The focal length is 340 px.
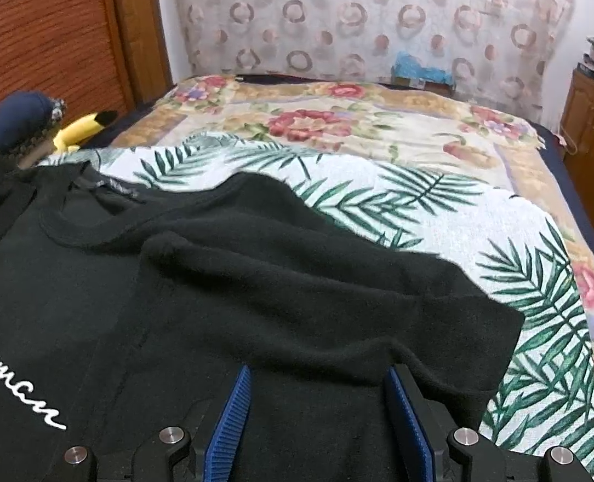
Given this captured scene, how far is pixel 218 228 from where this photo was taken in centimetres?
16.3

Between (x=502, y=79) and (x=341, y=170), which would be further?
(x=502, y=79)

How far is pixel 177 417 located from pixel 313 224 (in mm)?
115

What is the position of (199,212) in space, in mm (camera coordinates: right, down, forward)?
(-55, -17, 188)

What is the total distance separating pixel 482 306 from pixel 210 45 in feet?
7.338

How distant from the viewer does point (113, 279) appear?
0.166 m

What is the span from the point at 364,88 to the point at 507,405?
1246 mm

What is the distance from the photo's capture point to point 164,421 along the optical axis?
105 millimetres

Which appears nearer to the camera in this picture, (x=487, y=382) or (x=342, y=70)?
(x=487, y=382)

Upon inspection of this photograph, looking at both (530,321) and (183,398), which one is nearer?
(183,398)

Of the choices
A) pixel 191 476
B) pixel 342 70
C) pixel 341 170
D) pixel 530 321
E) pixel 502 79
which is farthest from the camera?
pixel 342 70

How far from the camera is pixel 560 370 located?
0.367 feet

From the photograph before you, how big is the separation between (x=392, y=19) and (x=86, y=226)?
1.855 metres

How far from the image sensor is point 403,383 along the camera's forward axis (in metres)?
0.094

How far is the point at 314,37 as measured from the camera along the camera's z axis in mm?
1673

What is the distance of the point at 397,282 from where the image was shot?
0.138 m

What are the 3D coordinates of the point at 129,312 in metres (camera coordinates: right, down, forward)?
(-0.080, 0.031, 0.144)

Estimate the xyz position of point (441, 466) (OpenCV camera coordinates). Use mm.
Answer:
(33, 51, 60)

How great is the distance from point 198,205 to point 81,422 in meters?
0.132

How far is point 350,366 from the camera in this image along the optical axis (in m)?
0.114

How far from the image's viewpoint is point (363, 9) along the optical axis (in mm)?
1488

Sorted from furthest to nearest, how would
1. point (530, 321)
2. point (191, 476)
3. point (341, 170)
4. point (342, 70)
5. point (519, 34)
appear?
point (342, 70)
point (519, 34)
point (341, 170)
point (530, 321)
point (191, 476)

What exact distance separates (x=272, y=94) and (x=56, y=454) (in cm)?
125.6
